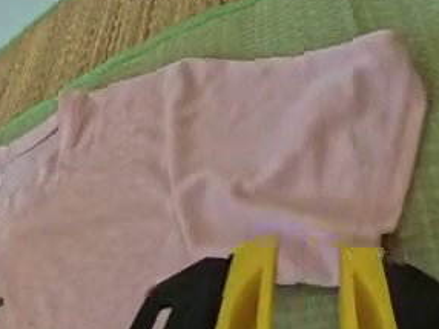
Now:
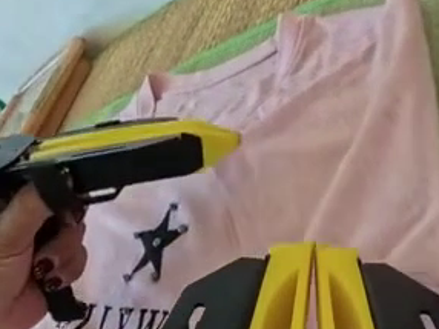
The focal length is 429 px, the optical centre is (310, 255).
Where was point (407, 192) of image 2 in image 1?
[147, 258]
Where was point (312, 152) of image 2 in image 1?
[84, 227]
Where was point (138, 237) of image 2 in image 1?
out of view
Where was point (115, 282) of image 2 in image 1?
out of view
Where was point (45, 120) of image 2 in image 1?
out of view
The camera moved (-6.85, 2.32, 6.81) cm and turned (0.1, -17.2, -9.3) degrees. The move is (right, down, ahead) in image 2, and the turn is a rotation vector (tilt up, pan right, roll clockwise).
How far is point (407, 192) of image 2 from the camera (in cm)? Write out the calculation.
Match in image 1: (147, 258)
Lens distortion: too large to triangulate
Estimated depth ≈ 20.8 cm
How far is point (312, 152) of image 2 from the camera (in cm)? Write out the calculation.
Match in image 1: (84, 227)
Lens distortion: too large to triangulate
Estimated depth ≈ 25.9 cm
